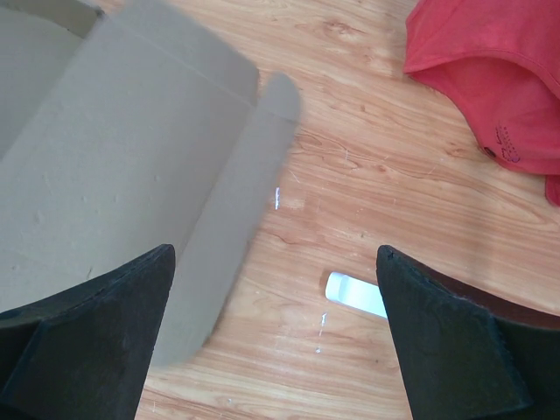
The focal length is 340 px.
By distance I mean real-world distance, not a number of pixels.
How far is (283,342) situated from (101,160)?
268 mm

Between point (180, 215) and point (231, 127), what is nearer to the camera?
point (180, 215)

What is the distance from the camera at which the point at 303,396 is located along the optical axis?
1.136 feet

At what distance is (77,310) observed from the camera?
0.263ft

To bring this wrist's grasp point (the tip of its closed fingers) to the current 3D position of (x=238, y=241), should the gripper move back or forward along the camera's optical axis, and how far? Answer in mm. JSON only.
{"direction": "forward", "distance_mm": 228}

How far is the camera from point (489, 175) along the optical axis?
0.43 meters

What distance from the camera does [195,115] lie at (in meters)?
0.41

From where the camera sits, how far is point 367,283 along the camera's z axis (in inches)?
14.16

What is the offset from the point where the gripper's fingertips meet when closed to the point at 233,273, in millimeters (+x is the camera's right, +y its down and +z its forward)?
(-42, 51, 219)

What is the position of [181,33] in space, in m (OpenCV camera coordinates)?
(-0.123, -0.223, 0.431)

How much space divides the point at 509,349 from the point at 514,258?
0.42 metres

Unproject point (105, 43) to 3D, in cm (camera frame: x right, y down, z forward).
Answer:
(-18.9, -18.1, 37.0)

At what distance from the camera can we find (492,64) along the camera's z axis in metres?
0.37

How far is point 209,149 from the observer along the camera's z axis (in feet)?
1.31

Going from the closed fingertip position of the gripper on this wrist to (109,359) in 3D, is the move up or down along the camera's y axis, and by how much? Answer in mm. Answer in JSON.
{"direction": "down", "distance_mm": 23}

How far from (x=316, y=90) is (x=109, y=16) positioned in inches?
10.09

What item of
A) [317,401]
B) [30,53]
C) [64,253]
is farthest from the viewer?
[30,53]

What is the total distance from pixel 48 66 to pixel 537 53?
528mm

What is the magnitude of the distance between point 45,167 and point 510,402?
37.8 centimetres

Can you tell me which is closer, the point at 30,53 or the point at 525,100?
the point at 525,100

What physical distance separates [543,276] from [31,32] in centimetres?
68.9

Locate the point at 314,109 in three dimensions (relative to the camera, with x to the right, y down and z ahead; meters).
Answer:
(0.047, -0.124, 0.428)

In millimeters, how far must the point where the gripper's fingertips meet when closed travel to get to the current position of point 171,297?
241

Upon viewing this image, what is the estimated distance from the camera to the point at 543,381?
0.06 meters

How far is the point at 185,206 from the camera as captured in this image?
1.242 ft

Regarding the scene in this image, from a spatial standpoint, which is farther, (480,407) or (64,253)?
(64,253)

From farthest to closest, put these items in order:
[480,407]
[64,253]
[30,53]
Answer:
[30,53] > [64,253] > [480,407]
